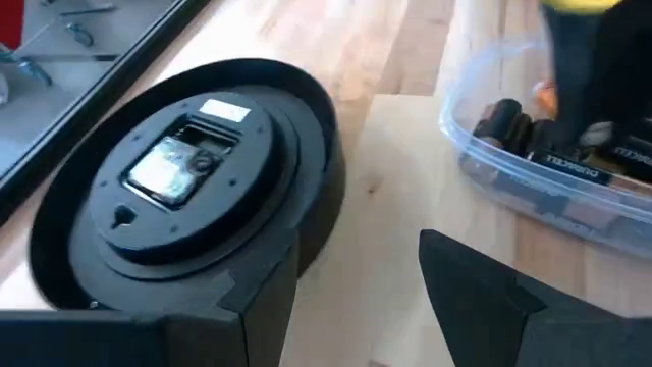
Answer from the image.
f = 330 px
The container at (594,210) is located 4.4 in from the end effector's fingertips.
